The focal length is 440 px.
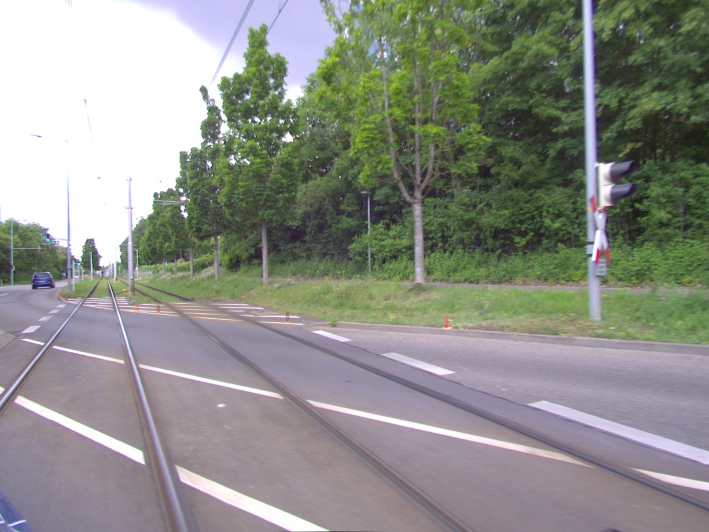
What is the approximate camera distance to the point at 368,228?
2074 cm

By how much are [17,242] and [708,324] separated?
93.4 meters

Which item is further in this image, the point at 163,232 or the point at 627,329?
the point at 163,232

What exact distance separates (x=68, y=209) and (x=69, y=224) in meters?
1.03

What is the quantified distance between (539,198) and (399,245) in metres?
6.59

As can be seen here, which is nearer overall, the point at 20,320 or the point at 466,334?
the point at 466,334

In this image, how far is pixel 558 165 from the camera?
1510 cm

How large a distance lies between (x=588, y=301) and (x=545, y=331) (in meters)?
2.10

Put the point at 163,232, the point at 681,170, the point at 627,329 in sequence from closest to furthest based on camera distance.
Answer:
the point at 627,329, the point at 681,170, the point at 163,232

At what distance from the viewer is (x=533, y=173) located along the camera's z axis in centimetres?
1492

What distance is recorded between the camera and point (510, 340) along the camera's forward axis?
7.74 metres

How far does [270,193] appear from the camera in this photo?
19.5 meters

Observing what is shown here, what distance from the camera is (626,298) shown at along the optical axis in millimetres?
9215

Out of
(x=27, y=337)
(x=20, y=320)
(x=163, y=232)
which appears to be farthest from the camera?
(x=163, y=232)

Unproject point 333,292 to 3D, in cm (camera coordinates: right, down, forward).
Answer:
(-72, 85, 1474)

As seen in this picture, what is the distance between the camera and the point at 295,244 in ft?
102

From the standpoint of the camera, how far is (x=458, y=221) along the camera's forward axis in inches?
691

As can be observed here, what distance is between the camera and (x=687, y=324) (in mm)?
7446

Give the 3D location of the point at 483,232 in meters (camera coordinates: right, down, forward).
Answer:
(4.78, -1.21, 16.69)

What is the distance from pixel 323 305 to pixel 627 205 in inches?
362

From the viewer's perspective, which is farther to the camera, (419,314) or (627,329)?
(419,314)

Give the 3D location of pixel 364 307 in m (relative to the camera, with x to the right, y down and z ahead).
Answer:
(0.24, 1.08, 11.74)

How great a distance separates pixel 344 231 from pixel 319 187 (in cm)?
262
